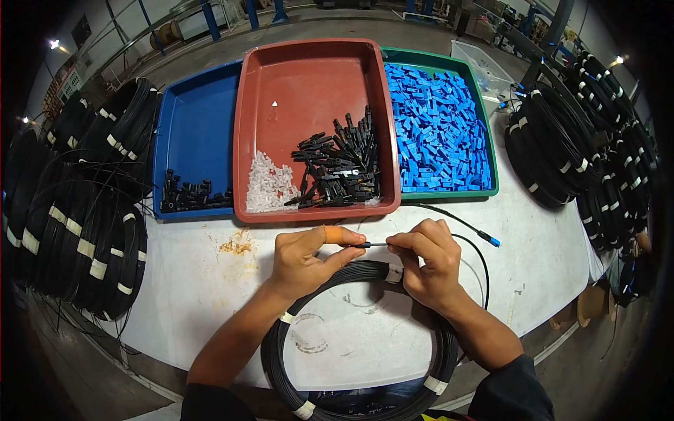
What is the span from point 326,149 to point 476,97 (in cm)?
34.8

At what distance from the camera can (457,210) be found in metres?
0.36

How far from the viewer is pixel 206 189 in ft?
1.20

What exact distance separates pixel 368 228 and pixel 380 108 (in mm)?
221

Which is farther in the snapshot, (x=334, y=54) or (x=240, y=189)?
(x=334, y=54)

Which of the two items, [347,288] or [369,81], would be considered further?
[369,81]

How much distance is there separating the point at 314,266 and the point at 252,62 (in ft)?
1.28

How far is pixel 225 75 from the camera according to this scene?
344 mm

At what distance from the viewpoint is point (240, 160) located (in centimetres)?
32.2

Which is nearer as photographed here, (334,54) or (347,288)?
(347,288)

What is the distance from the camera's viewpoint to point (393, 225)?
356mm

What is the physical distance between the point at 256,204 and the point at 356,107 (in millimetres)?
252

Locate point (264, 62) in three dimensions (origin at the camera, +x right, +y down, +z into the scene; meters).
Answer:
(-0.146, -0.311, 0.352)

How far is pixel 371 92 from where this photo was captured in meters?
0.36

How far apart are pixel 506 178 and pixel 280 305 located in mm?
526

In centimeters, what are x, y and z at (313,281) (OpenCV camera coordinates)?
(-2.6, 8.1, 24.5)

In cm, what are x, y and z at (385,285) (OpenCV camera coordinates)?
(7.8, 11.3, 31.6)

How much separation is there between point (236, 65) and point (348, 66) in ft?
0.76

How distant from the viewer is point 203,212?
1.141ft

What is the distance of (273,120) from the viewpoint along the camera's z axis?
36.7 cm

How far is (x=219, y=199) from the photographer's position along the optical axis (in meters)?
0.37
